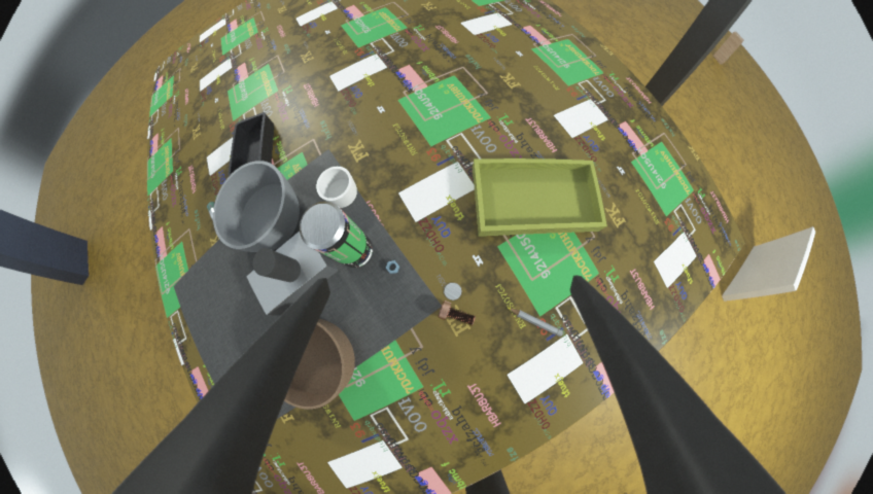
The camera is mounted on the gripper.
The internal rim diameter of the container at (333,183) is 4.7 cm.
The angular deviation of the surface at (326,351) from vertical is 90°.
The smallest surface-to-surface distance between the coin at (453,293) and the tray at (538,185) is 7.5 cm.
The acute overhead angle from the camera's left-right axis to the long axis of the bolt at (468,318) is 21°.
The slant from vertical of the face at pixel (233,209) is 10°.
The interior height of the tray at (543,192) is 2.1 cm.
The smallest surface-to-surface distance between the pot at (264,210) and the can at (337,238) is 7.3 cm.
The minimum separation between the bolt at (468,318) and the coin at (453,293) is 0.7 cm.
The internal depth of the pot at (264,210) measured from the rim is 6.2 cm.
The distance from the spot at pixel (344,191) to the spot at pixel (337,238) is 17.2 cm.
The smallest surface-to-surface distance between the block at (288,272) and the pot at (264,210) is 1.5 cm.
